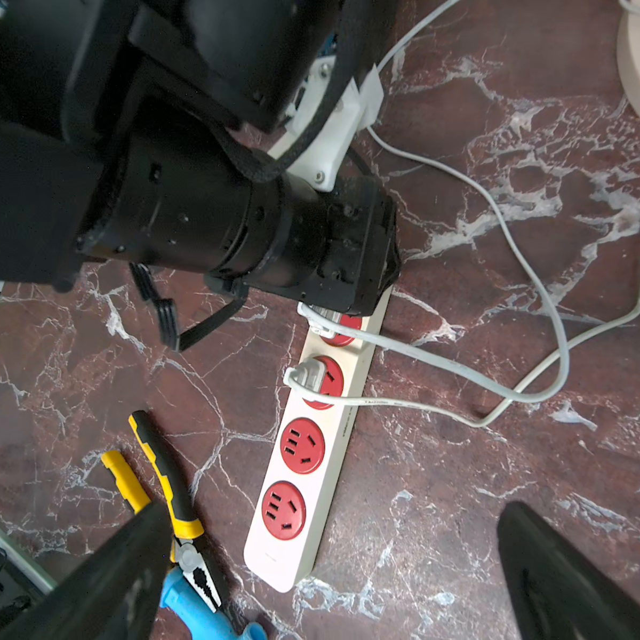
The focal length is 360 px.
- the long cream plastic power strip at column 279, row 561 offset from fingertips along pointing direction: 97 millimeters
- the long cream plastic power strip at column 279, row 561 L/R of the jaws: left
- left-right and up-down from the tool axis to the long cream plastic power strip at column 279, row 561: left: 41 millimeters, then down: 178 millimeters
